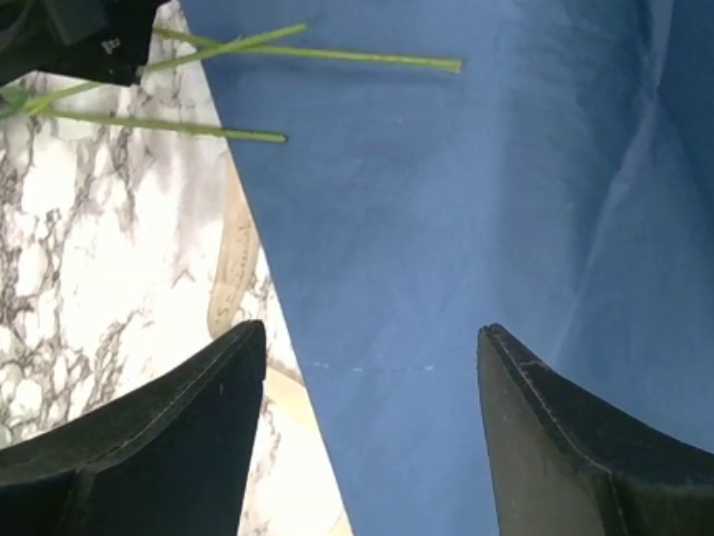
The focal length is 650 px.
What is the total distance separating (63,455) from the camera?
7.7 centimetres

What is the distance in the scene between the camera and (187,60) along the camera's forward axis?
42.2 centimetres

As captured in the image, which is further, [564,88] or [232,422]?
[564,88]

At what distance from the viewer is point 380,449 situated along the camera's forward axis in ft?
1.377

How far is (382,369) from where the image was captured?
415 mm

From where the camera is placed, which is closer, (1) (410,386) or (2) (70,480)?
(2) (70,480)

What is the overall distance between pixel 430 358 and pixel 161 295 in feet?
0.614

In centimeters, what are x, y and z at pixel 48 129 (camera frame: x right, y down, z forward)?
(-21.2, -9.5, 45.4)

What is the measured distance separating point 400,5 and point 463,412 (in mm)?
255

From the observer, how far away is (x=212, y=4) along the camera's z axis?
1.375 ft

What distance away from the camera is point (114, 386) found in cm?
46.2

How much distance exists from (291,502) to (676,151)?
331 mm

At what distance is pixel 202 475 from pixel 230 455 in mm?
17

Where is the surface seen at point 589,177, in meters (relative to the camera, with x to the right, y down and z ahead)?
(0.139, -0.054, 0.378)

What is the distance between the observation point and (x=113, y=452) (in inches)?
3.09

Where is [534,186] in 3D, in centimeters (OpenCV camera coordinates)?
(10.8, -4.9, 38.5)

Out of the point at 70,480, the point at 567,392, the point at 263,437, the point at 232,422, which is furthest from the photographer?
the point at 263,437

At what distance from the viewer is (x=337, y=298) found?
1.373 ft

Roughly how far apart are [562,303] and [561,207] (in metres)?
0.058

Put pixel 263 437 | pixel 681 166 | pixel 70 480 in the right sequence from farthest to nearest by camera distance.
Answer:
1. pixel 263 437
2. pixel 681 166
3. pixel 70 480

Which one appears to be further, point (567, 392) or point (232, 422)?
point (232, 422)

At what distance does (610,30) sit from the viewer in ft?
1.202

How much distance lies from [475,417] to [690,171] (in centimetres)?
19.6
